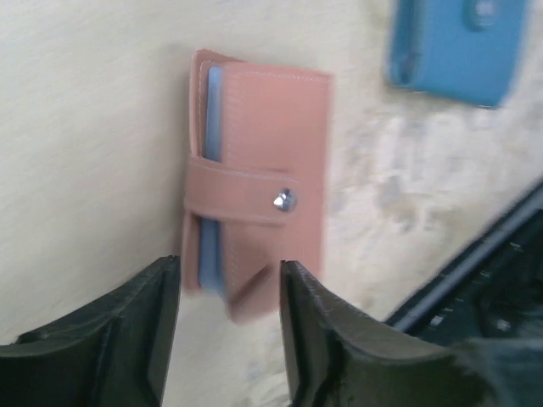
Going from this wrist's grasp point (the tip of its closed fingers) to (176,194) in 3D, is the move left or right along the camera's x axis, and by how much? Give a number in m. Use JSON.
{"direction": "left", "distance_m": 0.027}

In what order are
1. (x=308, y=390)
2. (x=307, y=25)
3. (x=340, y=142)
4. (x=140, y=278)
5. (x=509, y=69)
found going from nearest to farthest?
(x=308, y=390)
(x=140, y=278)
(x=307, y=25)
(x=340, y=142)
(x=509, y=69)

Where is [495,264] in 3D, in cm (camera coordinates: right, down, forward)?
(19.7, 5.5, 33.3)

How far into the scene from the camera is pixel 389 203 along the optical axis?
24.6cm

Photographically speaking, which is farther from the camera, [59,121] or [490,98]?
[490,98]

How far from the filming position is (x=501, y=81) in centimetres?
25.2

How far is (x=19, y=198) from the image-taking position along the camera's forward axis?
0.436ft

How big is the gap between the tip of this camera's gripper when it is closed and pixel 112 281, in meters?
0.055

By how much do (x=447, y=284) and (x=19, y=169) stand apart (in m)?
0.304

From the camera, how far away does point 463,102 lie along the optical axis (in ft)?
0.816

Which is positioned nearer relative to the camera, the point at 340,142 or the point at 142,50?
the point at 142,50

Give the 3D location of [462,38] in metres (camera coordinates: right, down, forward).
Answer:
(0.113, -0.098, 0.223)

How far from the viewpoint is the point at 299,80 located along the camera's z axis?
0.151 meters

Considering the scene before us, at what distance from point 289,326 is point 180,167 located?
8.7cm

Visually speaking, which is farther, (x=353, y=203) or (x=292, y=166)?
(x=353, y=203)

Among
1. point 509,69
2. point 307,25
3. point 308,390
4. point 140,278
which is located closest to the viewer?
point 308,390

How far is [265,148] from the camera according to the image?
5.77 inches

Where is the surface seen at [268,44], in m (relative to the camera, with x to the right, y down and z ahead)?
(-0.002, -0.077, 0.178)

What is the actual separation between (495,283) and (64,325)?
355 mm

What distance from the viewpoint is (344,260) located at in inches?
9.19

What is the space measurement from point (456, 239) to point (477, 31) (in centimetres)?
15.2

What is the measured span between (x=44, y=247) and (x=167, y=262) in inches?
2.16

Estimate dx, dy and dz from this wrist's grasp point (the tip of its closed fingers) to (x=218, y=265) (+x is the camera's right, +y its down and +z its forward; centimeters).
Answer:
(-0.4, 0.0, 0.1)

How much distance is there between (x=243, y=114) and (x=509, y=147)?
27.1cm

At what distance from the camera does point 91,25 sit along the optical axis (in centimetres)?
13.5

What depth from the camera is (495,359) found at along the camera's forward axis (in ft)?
0.110

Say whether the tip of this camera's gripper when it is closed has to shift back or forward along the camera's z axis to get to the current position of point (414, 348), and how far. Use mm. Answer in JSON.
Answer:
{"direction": "back", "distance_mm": 84}
